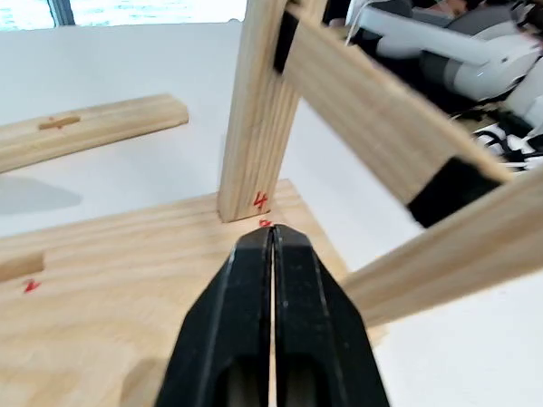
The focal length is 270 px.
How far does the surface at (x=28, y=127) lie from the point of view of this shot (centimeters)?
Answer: Approximately 23.3 centimeters
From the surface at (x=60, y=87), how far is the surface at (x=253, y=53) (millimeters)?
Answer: Approximately 295 millimeters
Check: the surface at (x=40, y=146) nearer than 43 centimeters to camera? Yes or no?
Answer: Yes
